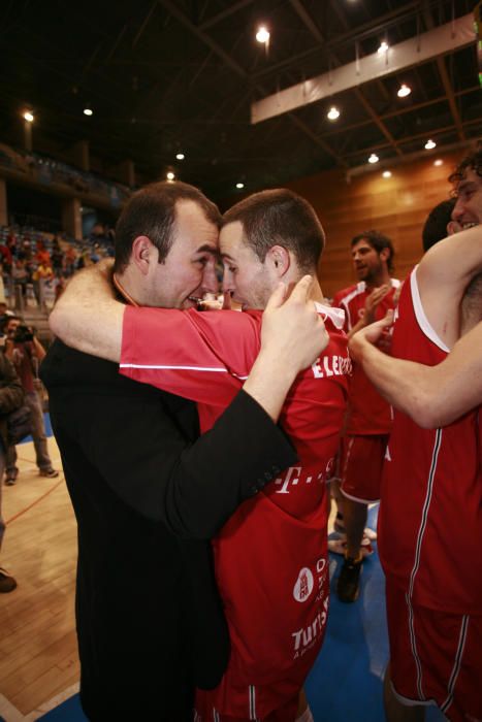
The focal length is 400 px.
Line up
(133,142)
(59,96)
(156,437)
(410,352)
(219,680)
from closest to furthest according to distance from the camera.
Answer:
(156,437) → (219,680) → (410,352) → (59,96) → (133,142)

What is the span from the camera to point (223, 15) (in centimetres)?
788

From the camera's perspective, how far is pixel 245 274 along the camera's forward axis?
1202 mm

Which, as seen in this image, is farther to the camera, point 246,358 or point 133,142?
point 133,142

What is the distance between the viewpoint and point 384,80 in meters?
10.2

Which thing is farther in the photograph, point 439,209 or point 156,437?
point 439,209

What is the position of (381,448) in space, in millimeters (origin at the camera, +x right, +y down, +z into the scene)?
(953, 592, 2684)

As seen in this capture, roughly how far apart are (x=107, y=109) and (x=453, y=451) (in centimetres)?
1450

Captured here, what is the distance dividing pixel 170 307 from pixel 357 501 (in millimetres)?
2038

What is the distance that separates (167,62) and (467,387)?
453 inches

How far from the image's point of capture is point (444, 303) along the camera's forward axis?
1240 millimetres

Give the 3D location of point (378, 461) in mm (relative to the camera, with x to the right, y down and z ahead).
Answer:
(924, 678, 2662)

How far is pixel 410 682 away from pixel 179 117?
14.0 metres

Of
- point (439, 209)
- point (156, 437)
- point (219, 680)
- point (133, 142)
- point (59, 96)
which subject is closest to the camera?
point (156, 437)

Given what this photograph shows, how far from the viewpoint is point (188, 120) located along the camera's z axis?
12.2m

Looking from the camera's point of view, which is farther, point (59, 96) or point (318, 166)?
point (318, 166)

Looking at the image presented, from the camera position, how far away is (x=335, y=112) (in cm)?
1093

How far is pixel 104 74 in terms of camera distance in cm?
1027

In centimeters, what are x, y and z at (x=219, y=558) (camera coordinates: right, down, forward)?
(-6, 52, 104)

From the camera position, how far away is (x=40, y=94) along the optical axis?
11812 mm

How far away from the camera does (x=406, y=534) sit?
1.32 m

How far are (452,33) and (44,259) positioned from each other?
41.2 feet

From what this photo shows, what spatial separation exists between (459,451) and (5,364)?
10.9ft
